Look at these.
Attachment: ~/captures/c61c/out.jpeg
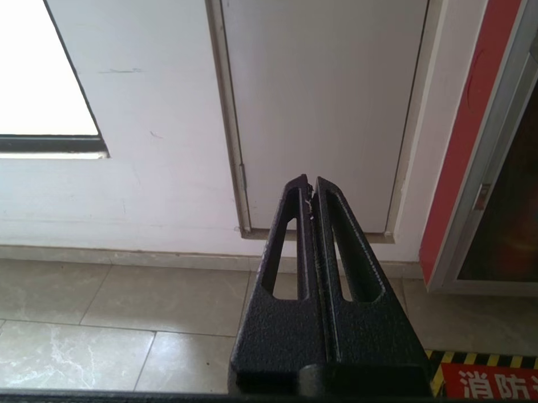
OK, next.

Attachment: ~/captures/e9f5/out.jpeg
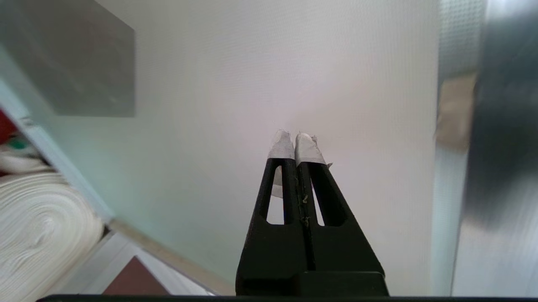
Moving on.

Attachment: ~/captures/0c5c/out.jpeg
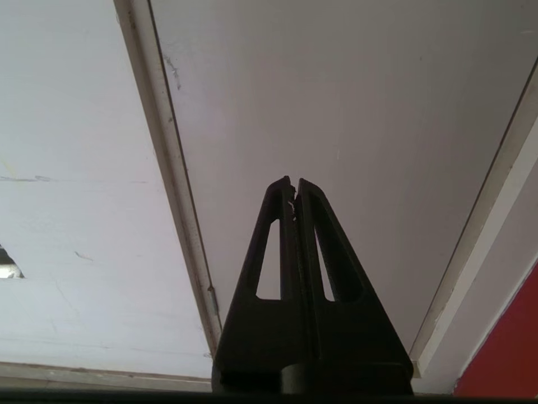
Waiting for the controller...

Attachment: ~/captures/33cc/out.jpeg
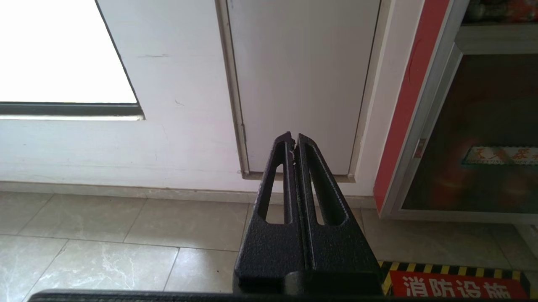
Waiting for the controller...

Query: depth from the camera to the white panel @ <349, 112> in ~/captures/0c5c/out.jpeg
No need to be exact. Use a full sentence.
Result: Looking through the camera, the white panel @ <349, 112> in ~/captures/0c5c/out.jpeg is about 55 centimeters away.
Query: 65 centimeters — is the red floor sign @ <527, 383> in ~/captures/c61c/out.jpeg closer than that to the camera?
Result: No
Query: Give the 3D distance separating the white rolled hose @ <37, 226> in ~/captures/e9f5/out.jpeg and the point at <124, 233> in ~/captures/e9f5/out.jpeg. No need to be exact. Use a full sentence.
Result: distance from the white rolled hose @ <37, 226> in ~/captures/e9f5/out.jpeg to the point at <124, 233> in ~/captures/e9f5/out.jpeg is roughly 14 centimeters
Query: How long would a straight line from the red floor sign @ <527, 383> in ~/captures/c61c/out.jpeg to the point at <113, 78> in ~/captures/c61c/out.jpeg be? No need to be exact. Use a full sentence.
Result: The distance from the red floor sign @ <527, 383> in ~/captures/c61c/out.jpeg to the point at <113, 78> in ~/captures/c61c/out.jpeg is 157 centimeters.
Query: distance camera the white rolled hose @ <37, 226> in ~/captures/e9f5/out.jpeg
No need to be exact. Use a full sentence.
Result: The white rolled hose @ <37, 226> in ~/captures/e9f5/out.jpeg sits 48 centimeters from the camera.
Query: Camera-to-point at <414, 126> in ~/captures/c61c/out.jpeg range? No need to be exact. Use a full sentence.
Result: The depth of the point at <414, 126> in ~/captures/c61c/out.jpeg is 109 centimeters.
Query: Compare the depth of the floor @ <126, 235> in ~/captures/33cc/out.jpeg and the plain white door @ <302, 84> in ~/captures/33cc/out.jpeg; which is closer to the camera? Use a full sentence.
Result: Looking at the floor @ <126, 235> in ~/captures/33cc/out.jpeg and the plain white door @ <302, 84> in ~/captures/33cc/out.jpeg, the camera sits closer to the plain white door.
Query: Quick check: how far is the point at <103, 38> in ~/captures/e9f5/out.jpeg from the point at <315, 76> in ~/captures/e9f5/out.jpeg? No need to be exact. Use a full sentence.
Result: The distance from the point at <103, 38> in ~/captures/e9f5/out.jpeg to the point at <315, 76> in ~/captures/e9f5/out.jpeg is 21 centimeters.
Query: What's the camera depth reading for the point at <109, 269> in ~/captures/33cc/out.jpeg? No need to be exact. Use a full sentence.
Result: Relative to the camera, the point at <109, 269> in ~/captures/33cc/out.jpeg sits at a depth of 129 centimeters.
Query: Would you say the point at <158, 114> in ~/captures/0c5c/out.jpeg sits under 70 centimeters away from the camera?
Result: Yes
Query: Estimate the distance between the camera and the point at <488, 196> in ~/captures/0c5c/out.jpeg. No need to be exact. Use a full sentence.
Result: The distance from the camera to the point at <488, 196> in ~/captures/0c5c/out.jpeg is 63 centimeters.
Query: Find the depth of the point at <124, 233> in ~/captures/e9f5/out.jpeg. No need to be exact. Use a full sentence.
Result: The photo places the point at <124, 233> in ~/captures/e9f5/out.jpeg at a depth of 52 centimeters.
